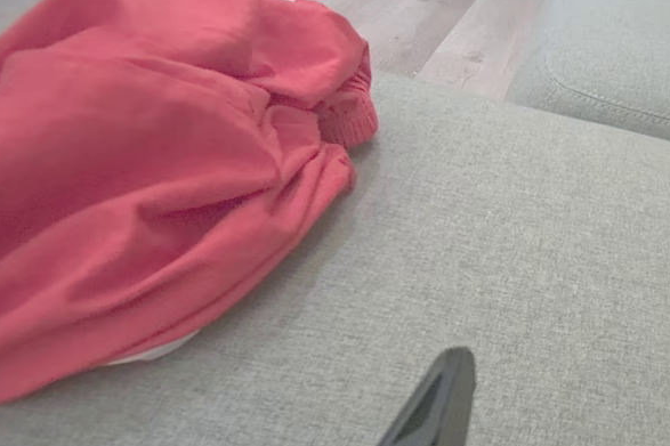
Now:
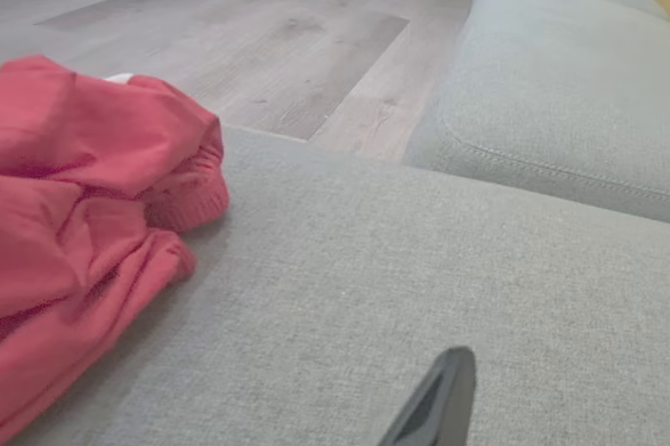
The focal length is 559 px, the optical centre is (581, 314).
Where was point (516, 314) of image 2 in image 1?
[650, 240]
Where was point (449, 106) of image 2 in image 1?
[552, 53]
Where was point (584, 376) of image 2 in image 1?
out of view
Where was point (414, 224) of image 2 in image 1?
[543, 154]
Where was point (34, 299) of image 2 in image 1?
[246, 187]
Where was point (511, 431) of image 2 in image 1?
[659, 343]
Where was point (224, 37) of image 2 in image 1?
out of view
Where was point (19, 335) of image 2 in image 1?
[234, 219]
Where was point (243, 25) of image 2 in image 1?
out of view
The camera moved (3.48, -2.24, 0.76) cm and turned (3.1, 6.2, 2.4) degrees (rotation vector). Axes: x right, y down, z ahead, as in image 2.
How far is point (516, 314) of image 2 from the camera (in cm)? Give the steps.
In image 1: (650, 240)
Lens distortion: small
With the camera's turn undone = (650, 240) rotated by (-3.1, -6.2, -2.4) degrees = (586, 269)
Disparity in x = 586 - 516 = 70 px
Pixels from centre = 586 - 581 = 5 px
Depth = (focal length * move right - pixels from centre * move ahead) / disparity = (559 * 3.48 - 5 * 0.76) / 70 = (1945.32 - 3.8) / 70 = 1941.52 / 70 = 27.7 cm
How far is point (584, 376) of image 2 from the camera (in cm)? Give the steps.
In image 1: out of view, so can't triangulate
Depth ~ 25.1 cm
